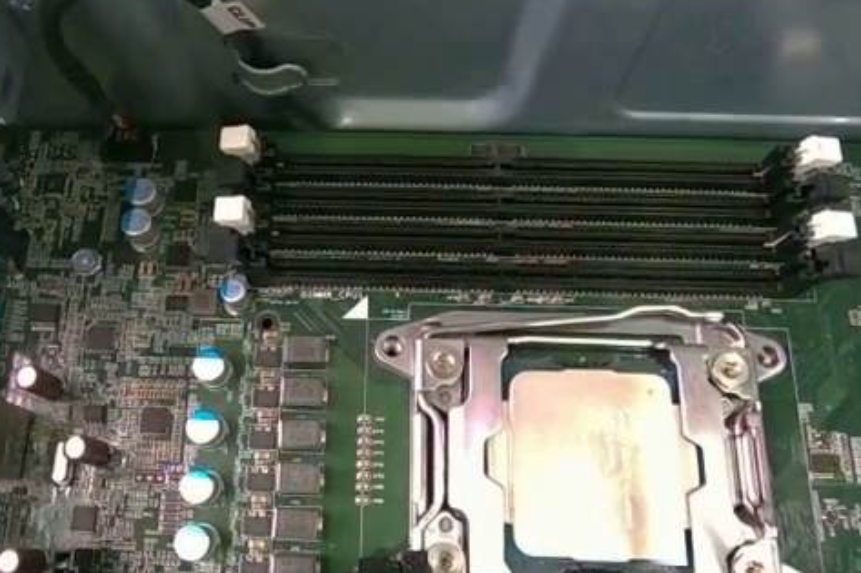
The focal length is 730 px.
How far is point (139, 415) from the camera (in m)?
0.179
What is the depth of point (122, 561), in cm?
16.9
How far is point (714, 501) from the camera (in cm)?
16.4
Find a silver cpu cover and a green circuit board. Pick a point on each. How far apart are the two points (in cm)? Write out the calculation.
Silver cpu cover: pixel (592, 495), depth ≈ 16.3 cm
Green circuit board: pixel (850, 413), depth ≈ 17.6 cm
Offset in the image plane ≈ 7.0 cm
Depth offset = 17.6 − 16.3 = 1.3 cm
Straight-line distance = √(offset in the image plane² + depth offset²) = √(7.0² + 1.3²) = 7.1 cm
